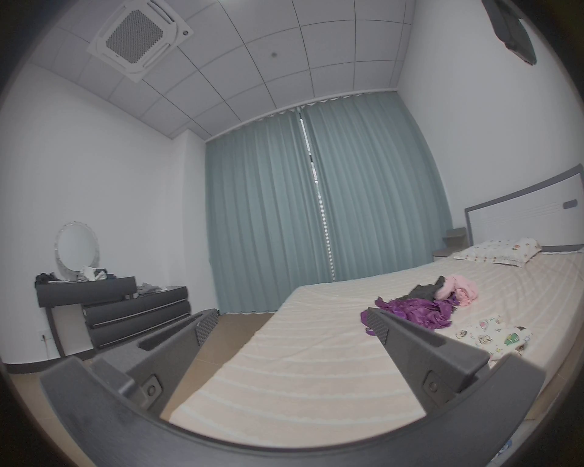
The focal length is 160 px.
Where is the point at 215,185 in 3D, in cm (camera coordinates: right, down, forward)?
(-115.1, -73.5, 221.1)

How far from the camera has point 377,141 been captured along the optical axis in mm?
1690

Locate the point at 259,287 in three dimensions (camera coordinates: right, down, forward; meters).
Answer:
(-0.398, 0.683, 1.920)

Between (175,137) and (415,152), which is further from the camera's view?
(175,137)

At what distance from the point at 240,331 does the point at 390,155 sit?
2.69m

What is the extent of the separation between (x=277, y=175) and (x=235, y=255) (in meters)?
1.19

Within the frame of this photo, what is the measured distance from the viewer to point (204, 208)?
218.7 centimetres

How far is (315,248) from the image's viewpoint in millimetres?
1785

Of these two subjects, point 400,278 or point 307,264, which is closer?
point 400,278

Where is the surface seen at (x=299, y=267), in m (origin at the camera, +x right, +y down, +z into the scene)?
(0.098, 0.398, 1.815)

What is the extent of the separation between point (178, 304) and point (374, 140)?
10.258ft

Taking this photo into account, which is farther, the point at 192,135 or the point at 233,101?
the point at 192,135

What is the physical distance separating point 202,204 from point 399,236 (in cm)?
265.7

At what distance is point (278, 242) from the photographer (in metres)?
1.90

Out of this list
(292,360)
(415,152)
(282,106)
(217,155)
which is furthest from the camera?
(217,155)

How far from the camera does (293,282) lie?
1820 millimetres

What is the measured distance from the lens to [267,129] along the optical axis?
2.08 m

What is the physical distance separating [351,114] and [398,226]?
163.9 centimetres

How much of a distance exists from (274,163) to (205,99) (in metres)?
1.34

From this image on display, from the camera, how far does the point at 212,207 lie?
2182 mm

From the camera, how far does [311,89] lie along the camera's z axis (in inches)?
68.13

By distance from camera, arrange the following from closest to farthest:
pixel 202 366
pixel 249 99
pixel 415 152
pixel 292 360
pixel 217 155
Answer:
1. pixel 292 360
2. pixel 202 366
3. pixel 415 152
4. pixel 249 99
5. pixel 217 155

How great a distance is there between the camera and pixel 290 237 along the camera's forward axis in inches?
73.54
